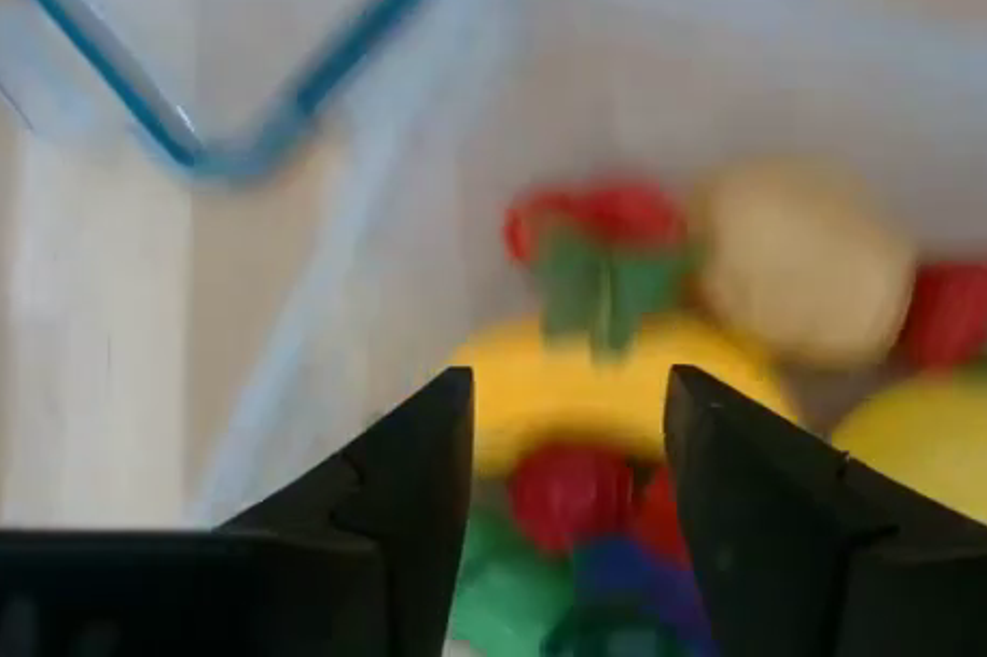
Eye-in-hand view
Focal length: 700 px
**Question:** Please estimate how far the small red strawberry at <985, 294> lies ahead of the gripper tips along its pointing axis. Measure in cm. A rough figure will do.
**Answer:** 4 centimeters

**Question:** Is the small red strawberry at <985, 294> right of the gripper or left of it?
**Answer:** right

